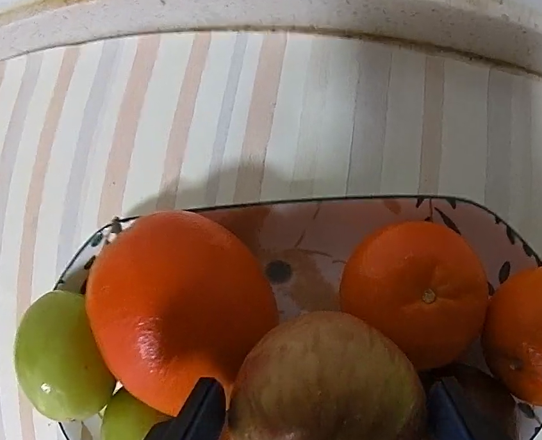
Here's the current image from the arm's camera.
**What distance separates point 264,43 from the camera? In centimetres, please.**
around 22.2 cm

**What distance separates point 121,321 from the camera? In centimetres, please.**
around 12.9 cm

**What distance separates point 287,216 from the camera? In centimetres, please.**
around 18.2 cm

